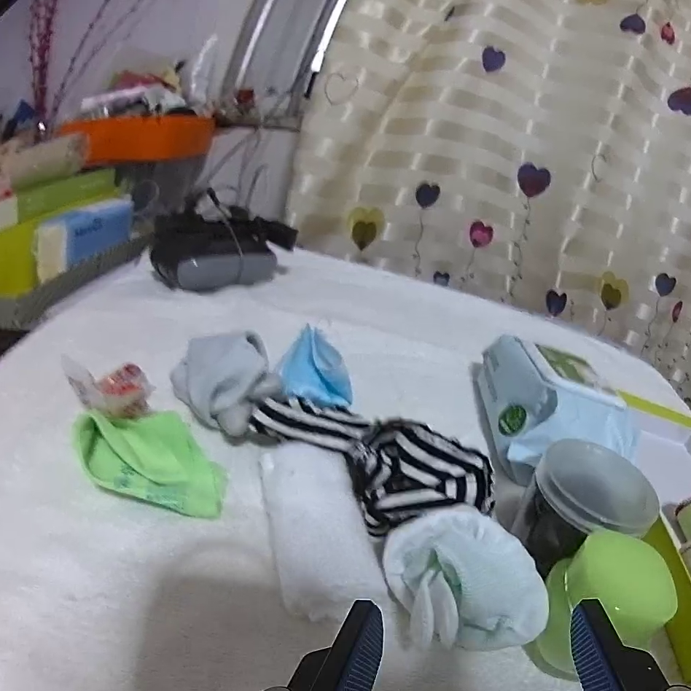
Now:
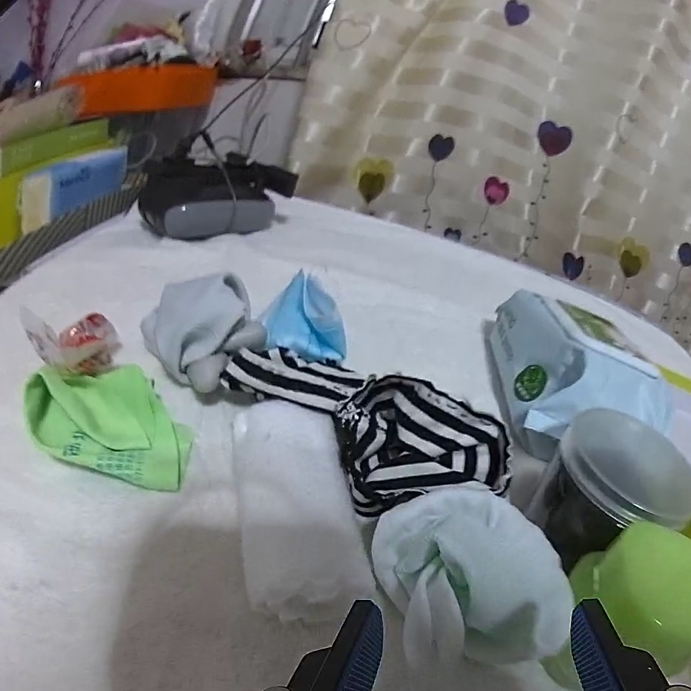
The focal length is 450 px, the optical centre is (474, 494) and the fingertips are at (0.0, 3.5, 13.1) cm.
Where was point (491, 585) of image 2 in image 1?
[481, 583]
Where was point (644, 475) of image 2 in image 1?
[609, 494]
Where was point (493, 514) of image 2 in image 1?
[480, 528]
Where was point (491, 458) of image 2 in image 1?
[478, 485]
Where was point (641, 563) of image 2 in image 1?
[602, 565]
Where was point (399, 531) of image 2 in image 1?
[404, 545]
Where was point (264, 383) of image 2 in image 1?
[286, 427]
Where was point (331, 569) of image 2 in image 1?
[350, 578]
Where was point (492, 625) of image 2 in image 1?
[482, 617]
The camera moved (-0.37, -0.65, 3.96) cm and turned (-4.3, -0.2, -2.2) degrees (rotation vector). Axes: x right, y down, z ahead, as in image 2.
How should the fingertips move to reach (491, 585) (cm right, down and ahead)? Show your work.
Match in image 1: (481, 583)
Lens distortion: small
With the camera's turn undone = (481, 583) rotated by (4.3, 0.2, 2.2) degrees = (480, 549)
Shift in y = 549 - 585 = -36 px
Pixels from centre = 549 - 494 = 55 px
Depth = (focal length * move down - pixels from centre * move ahead) / shift = (450 * (-0.65) - 55 * 3.96) / (-36) = (-292.5 - 217.8) / (-36) = -510.3 / (-36) = 14.2 cm
Right of the camera = (x - centre x) * depth / focal length = (491 - 474) * 14.2 / 450 = 0.5 cm
Down from the camera = (y - centre y) * depth / focal length = (585 - 494) * 14.2 / 450 = 2.9 cm
Offset = (right, down, depth) - fingertips = (0.5, 2.9, 14.2) - (0.0, 3.5, 13.1) = (0.5, -0.6, 1.1) cm
Between the fingers? maybe
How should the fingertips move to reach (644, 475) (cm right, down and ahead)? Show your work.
Match in image 1: (609, 494)
Lens distortion: too large to triangulate
Depth by eye ≈ 18.6 cm
Right of the camera ≈ 7.4 cm
Down from the camera ≈ -0.8 cm
Offset = (right, down, depth) - fingertips = (7.4, -0.8, 18.6) - (0.0, 3.5, 13.1) = (7.4, -4.3, 5.5) cm
Between the fingers? no
